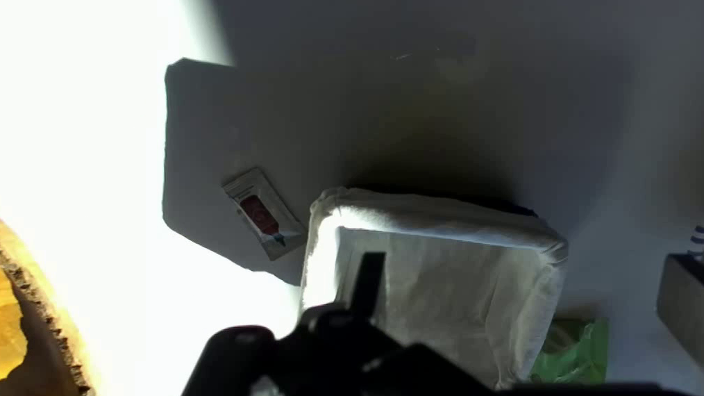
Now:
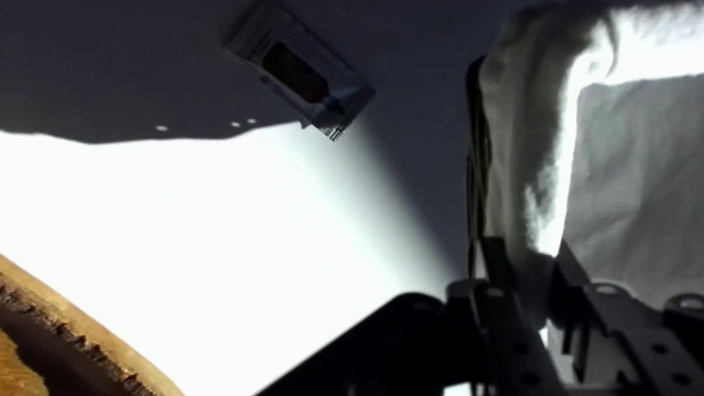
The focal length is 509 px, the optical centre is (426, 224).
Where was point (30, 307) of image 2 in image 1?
[38, 301]
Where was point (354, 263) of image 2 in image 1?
hidden
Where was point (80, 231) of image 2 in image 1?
[93, 259]
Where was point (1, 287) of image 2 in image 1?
[28, 284]
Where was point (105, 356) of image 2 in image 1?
[67, 346]
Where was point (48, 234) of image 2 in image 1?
[73, 255]
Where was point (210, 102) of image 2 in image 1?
[201, 213]
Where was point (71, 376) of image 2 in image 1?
[45, 348]
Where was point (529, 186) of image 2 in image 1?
moved
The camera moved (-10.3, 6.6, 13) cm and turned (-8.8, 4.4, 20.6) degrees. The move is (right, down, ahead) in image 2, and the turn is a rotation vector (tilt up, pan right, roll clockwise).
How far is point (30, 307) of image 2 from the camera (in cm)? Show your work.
Match in image 1: (38, 301)
Lens distortion: small
Corrected for the turn = (38, 301) rotated by (8.8, -4.4, -20.6) degrees = (28, 368)
Disparity in y = 368 - 307 = 61 px
Pixels from centre = 368 - 224 = 144 px
Depth = (focal length * move down - pixels from centre * move ahead) / disparity = (509 * 6.6 - 144 * 13) / 61 = (3359.4 - 1872) / 61 = 1487.4 / 61 = 24.4 cm
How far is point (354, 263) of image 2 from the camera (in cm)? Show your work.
Match in image 1: hidden, so can't triangulate
Depth by eye: about 35.2 cm
